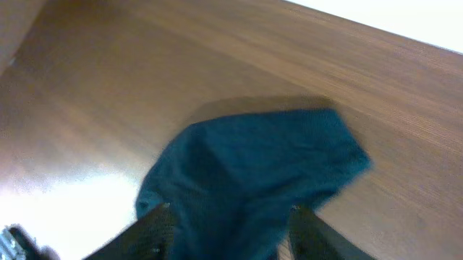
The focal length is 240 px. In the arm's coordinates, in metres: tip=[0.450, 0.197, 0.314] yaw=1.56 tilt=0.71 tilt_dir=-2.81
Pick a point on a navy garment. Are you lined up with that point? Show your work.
Navy garment: pixel (249, 165)
Spot straight below the gripper: (281, 193)
Error right in the image ≈ -0.048 m
Error up in the image ≈ 0.044 m
Image right, in the arm's axes = (cos(yaw), sin(yaw)) = (cos(1.56), sin(1.56)) = (0.011, 1.000)
Image up, in the arm's axes = (-sin(yaw), cos(yaw)) = (-1.000, 0.011)
Move = error right × image right + error up × image up = -0.048 × (0.011, 1.000) + 0.044 × (-1.000, 0.011) = (-0.045, -0.048) m
New position = tip + move = (0.450, 0.197) + (-0.045, -0.048) = (0.405, 0.149) m
Length of the move = √((-0.045)² + (-0.048)²) = 0.066 m
Lined up (within 0.02 m)? 0.066 ≥ 0.02, so no
